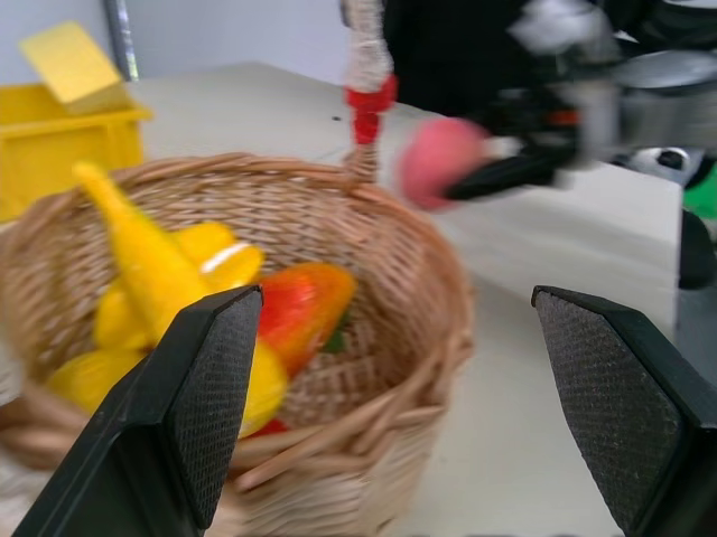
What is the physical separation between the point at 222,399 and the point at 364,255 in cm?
19.2

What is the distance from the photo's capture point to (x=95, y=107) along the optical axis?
0.36m

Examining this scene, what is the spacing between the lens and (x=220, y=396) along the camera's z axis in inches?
3.03

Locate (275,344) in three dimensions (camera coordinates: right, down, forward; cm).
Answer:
(-4.0, 3.6, 21.3)

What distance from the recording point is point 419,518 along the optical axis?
192 millimetres

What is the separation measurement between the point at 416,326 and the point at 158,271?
0.13m

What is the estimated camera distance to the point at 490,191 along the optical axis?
0.28 meters

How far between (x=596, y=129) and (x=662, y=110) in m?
0.05

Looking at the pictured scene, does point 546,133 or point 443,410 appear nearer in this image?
point 443,410

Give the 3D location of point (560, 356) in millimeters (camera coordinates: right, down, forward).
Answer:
(42, 18, 92)

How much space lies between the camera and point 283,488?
0.393ft

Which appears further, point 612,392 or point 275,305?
point 275,305

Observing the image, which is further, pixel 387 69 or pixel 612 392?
pixel 387 69

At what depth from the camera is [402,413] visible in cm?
13.3

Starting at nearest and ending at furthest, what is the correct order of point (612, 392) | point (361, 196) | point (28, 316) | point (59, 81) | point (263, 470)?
point (612, 392)
point (263, 470)
point (28, 316)
point (361, 196)
point (59, 81)

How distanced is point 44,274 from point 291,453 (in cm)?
15.3

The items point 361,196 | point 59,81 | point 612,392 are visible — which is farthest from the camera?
point 59,81

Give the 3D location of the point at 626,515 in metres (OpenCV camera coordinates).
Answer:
(0.042, 0.039, 0.069)

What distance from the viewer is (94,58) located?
35.7 cm

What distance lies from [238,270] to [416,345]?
0.339 ft

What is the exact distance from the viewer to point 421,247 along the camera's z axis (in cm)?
22.9

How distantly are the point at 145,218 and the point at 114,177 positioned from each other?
3.0cm

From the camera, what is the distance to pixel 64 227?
0.671ft
